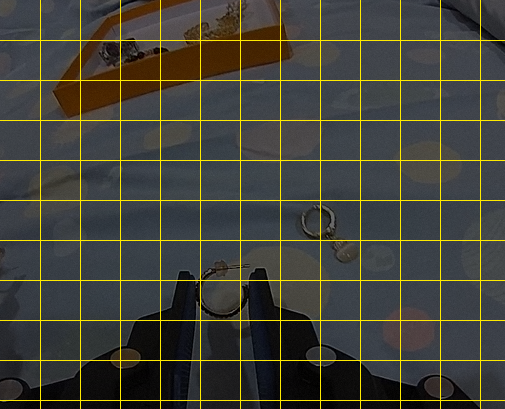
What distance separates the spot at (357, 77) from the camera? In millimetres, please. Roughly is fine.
249
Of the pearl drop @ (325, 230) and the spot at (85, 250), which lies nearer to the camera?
pearl drop @ (325, 230)
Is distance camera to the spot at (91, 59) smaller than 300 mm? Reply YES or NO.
NO
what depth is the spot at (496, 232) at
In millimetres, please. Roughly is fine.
145
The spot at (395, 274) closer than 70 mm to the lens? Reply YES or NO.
NO
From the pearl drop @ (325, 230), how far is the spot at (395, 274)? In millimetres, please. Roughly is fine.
37
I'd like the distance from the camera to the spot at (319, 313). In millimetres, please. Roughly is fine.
143
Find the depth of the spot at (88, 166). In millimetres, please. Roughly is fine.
242
